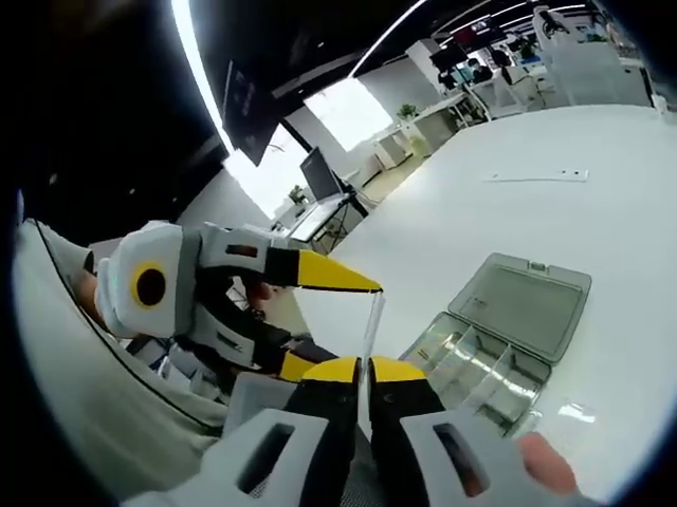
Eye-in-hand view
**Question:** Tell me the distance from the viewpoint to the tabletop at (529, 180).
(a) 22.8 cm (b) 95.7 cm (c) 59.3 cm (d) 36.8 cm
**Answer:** d

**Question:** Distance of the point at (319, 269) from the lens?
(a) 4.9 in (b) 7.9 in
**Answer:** a

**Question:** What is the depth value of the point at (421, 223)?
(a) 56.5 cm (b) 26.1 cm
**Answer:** a

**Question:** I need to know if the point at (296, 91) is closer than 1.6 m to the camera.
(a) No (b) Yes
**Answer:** a

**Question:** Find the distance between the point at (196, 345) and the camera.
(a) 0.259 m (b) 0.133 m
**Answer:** b

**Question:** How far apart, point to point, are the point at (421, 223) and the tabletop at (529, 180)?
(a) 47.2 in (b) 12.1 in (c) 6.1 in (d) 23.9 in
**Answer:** b

